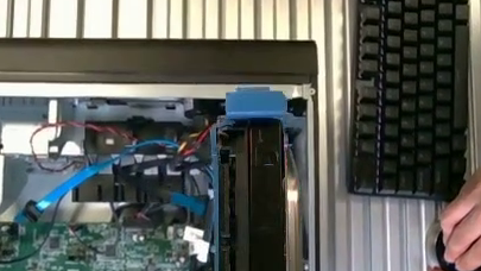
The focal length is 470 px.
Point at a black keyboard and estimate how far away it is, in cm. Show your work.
Pixel: (412, 69)
Opposite edges: (358, 36), (468, 41)
Span in the image = sqrt((468 - 358)^2 + (41 - 36)^2) = 110 px
True span: about 11.9 cm
Distance = focal length * true span / span in the image = 470 * 11.9 / 110 = 50.8 cm
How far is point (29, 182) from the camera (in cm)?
47.9
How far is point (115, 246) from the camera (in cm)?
48.8
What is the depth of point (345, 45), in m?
0.531
